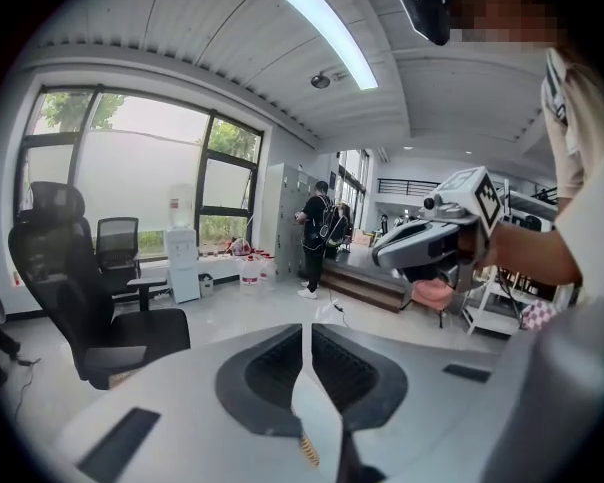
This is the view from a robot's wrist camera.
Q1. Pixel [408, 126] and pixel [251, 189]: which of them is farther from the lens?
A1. pixel [251, 189]

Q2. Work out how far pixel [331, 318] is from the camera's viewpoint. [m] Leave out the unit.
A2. 1.61

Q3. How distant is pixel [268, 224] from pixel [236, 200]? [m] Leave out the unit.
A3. 0.72

